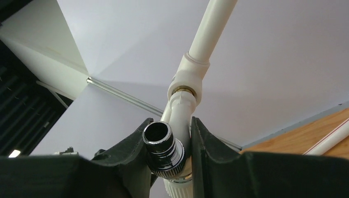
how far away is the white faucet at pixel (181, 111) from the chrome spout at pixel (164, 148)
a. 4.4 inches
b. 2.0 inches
b. 2.0 inches
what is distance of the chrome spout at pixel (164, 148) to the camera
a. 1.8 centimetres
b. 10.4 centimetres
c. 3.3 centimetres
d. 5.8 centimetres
b. 10.4 centimetres
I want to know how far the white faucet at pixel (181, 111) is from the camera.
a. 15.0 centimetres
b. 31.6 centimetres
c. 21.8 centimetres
a. 15.0 centimetres
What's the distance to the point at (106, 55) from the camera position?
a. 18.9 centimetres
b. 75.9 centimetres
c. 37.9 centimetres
b. 75.9 centimetres
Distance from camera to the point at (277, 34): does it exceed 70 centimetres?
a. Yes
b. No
b. No
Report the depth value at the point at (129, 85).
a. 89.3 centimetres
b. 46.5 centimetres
a. 89.3 centimetres
